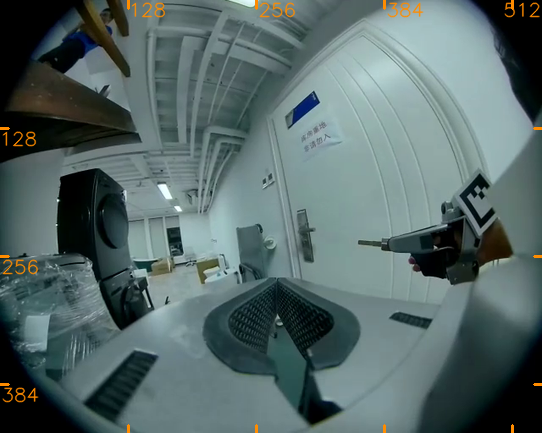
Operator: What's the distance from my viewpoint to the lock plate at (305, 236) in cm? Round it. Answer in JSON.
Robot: {"result_cm": 77}
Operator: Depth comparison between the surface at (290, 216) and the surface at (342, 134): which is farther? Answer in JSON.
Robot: {"result": "surface at (290, 216)"}
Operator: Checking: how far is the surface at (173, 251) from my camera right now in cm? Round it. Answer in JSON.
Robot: {"result_cm": 375}
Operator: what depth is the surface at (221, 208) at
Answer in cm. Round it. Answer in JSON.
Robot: {"result_cm": 282}
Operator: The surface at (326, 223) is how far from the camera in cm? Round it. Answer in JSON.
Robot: {"result_cm": 65}
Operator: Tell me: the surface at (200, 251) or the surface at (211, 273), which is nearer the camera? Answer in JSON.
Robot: {"result": "surface at (211, 273)"}
